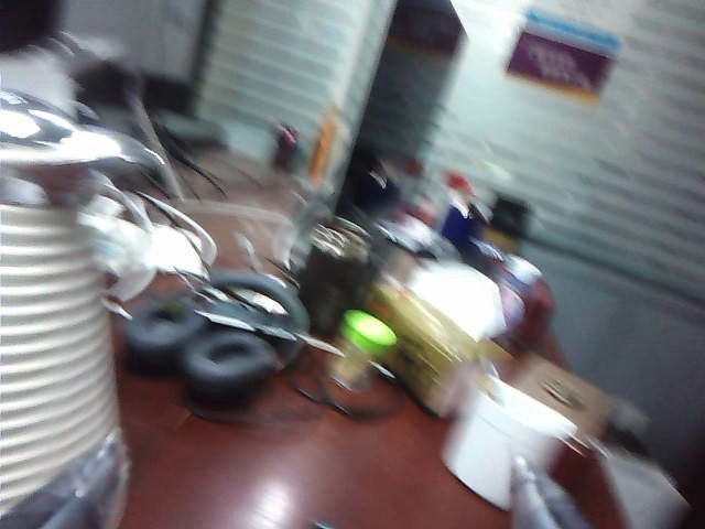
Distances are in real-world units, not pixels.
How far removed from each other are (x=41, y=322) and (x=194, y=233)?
66.7 cm

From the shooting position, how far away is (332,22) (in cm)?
161.5

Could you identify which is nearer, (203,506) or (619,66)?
(203,506)

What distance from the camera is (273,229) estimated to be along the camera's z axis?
1093 millimetres

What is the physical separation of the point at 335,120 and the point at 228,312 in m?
1.119

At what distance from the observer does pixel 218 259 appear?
0.842 meters

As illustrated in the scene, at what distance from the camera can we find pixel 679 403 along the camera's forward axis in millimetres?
1686

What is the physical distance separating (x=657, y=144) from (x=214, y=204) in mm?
1335

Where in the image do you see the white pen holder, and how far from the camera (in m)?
(498,446), 0.482 m

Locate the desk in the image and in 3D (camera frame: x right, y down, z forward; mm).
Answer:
(277, 474), at (-75, 184, 442)

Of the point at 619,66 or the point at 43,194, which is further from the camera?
the point at 619,66

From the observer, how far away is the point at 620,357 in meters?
1.707

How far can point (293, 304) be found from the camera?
2.153 ft

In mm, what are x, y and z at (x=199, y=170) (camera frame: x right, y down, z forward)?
(-430, -254, 1330)

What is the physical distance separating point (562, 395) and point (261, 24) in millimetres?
1565

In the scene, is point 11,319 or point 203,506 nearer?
point 11,319

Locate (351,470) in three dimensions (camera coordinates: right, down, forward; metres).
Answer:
(-0.009, 0.194, 0.476)

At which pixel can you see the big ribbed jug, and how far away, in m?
(51, 341), 0.260 m

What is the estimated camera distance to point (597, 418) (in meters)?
0.533

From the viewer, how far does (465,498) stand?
488 mm
